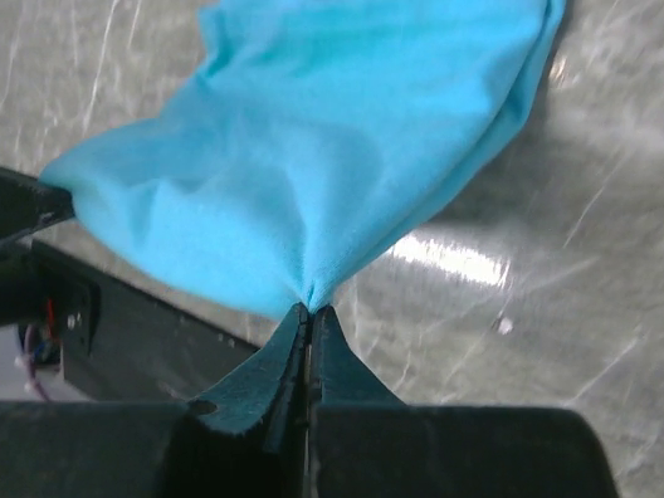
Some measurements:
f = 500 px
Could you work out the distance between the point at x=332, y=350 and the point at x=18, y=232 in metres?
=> My estimate is 0.216 metres.
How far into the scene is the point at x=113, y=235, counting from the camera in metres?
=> It's roughly 0.230 metres from the lens.
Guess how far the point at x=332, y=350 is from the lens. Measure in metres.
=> Around 0.104 metres.
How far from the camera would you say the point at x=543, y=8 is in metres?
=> I'd say 0.214 metres.
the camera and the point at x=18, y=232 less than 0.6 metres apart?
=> yes
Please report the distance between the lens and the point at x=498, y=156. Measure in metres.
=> That's 0.240 metres.
